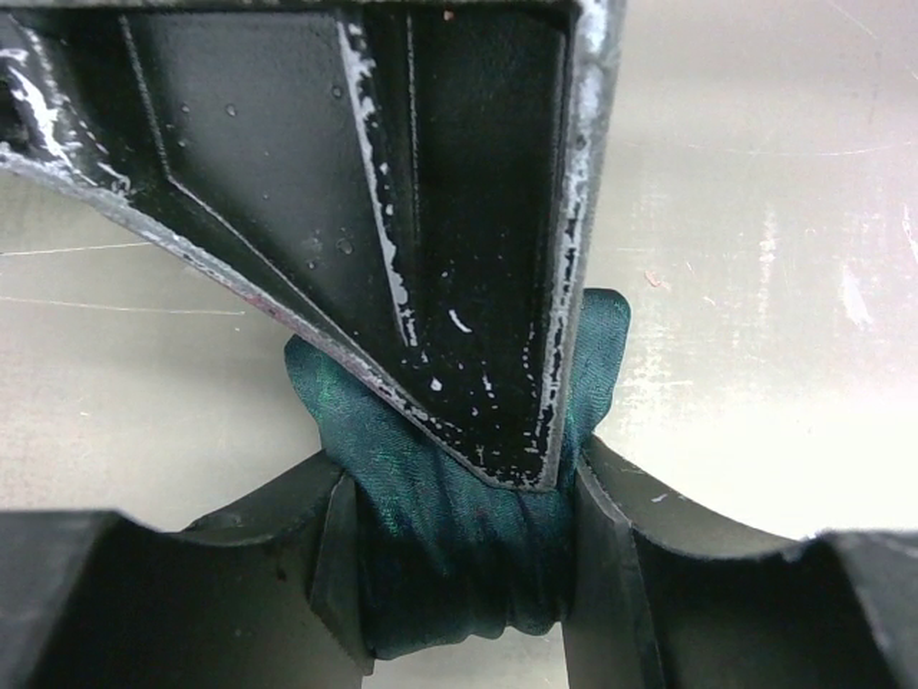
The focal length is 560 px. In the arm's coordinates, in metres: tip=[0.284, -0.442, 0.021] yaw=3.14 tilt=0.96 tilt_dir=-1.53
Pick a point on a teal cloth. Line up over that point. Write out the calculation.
Teal cloth: at (464, 556)
Where the gripper would land: (471, 416)
Offset right in the image ≈ 0.002 m
Offset up in the image ≈ -0.027 m
Image right, in the arm's axes = (cos(yaw), sin(yaw)) = (cos(3.14), sin(3.14)) = (-1.000, 0.002)
Image up, in the arm's axes = (-sin(yaw), cos(yaw)) = (-0.002, -1.000)
Move = offset right · image right + offset up · image up = 0.002 · (-1.000, 0.002) + (-0.027) · (-0.002, -1.000) = (-0.002, 0.027) m
New position = tip + move = (0.284, -0.442) + (-0.002, 0.027) = (0.282, -0.415) m
Length of the move = √((-0.002)² + 0.027²) = 0.027 m
Lined up before the move (within 0.02 m)? 0.027 ≥ 0.02, so no
